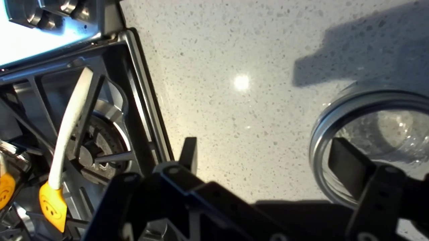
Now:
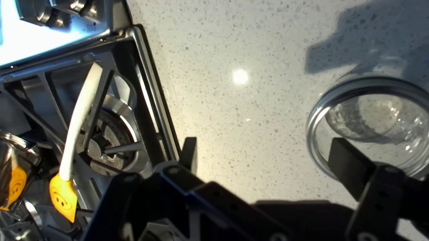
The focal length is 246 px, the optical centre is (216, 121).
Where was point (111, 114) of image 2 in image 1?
[104, 120]
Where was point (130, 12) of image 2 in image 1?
[123, 15]
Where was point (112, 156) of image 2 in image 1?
[104, 164]
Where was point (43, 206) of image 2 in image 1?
[32, 214]
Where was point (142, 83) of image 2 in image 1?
[134, 90]
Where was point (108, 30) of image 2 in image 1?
[99, 34]
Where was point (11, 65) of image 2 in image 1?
[2, 68]
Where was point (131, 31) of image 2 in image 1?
[124, 35]
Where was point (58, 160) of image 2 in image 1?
[49, 167]
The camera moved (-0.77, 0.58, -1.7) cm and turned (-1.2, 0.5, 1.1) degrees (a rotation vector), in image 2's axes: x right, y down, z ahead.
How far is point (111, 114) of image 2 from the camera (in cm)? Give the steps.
Match in image 1: (104, 120)
Lens distortion: small
Corrected for the turn = (104, 120) rotated by (1.2, -0.5, -1.1) degrees = (101, 117)
Disparity in x = 101 − 111 = -10 px
Pixels from centre = 101 − 216 = -115 px
Depth = (focal length × move right − pixels from centre × move ahead) / disparity = (246 × (-0.77) − (-115) × (-1.7)) / (-10) = (-189.42 − 195.5) / (-10) = -384.92 / (-10) = 38.5 cm
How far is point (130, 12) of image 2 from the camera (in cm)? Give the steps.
Match in image 1: (123, 15)
Lens distortion: small
Corrected for the turn = (123, 15) rotated by (1.2, -0.5, -1.1) degrees = (118, 10)
Disparity in x = 118 − 130 = -12 px
Pixels from centre = 118 − 216 = -98 px
Depth = (focal length × move right − pixels from centre × move ahead) / disparity = (246 × (-0.77) − (-98) × (-1.7)) / (-12) = (-189.42 − 166.6) / (-12) = -356.02 / (-12) = 29.7 cm
